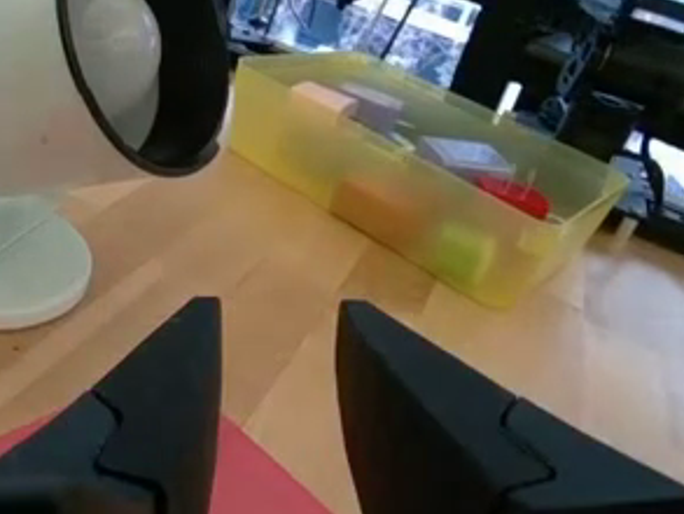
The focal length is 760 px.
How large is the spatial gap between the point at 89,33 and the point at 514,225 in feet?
0.935

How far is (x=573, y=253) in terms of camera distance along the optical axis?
22.98 inches

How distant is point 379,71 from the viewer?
0.686m

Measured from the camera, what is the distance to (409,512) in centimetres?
8.1

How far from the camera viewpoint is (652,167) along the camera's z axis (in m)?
0.730

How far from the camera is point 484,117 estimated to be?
0.654 m

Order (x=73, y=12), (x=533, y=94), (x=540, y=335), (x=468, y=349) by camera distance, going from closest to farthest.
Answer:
(x=73, y=12) < (x=468, y=349) < (x=540, y=335) < (x=533, y=94)

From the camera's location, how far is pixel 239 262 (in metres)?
0.441

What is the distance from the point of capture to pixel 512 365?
45.3 centimetres

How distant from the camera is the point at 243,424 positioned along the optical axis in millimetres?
330

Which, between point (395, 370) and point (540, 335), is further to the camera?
point (540, 335)

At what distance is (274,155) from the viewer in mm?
551

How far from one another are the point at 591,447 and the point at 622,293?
55.5 cm

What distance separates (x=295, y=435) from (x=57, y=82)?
0.599ft

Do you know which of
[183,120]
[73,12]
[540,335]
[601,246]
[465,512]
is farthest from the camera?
[601,246]

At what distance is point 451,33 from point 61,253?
0.968m

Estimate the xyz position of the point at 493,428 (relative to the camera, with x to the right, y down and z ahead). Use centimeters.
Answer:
(1.3, 1.5, 7.3)

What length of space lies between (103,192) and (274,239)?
11.1 cm

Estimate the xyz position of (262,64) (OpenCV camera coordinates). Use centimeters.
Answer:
(-6.1, -14.8, 57.3)

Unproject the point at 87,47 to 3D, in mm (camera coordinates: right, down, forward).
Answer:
(-95, -78, 268)

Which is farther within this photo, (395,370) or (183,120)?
(183,120)

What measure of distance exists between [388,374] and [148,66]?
245 mm

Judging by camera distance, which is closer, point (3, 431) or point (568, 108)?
point (3, 431)
